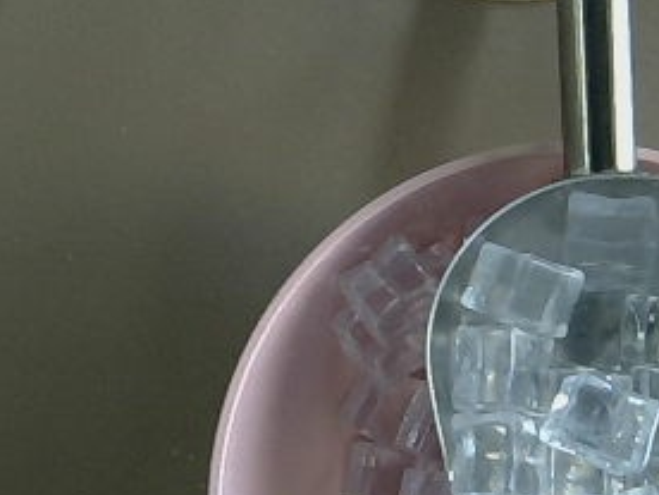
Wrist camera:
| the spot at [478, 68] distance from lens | 41.5 centimeters. |
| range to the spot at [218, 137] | 40.5 centimeters. |
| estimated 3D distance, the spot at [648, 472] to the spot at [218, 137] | 19.4 centimeters. |
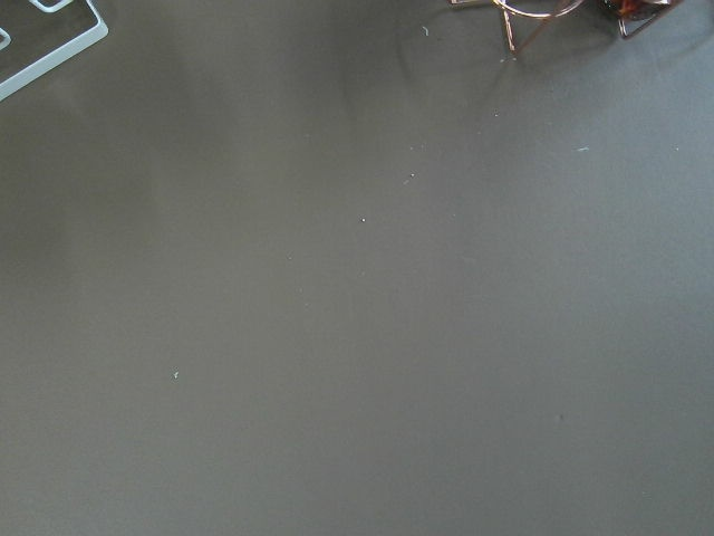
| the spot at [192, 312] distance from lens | 36.3 centimeters. |
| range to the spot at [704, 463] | 39.8 centimeters. |
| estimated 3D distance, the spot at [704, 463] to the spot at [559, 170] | 25.3 centimeters. |
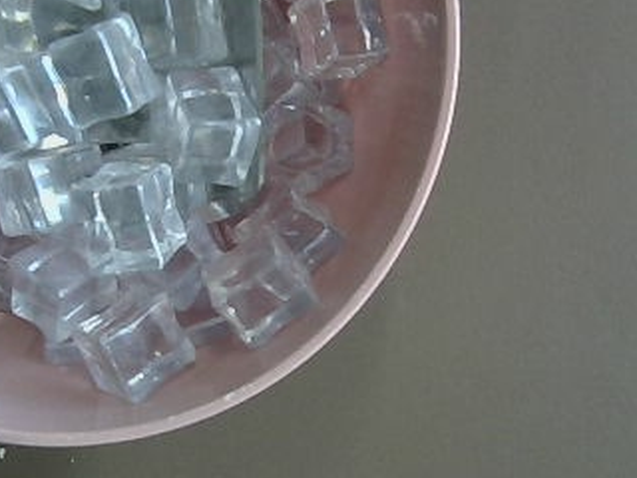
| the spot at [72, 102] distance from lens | 23.0 centimeters. |
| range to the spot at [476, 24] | 32.7 centimeters. |
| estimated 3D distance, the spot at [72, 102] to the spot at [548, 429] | 20.5 centimeters. |
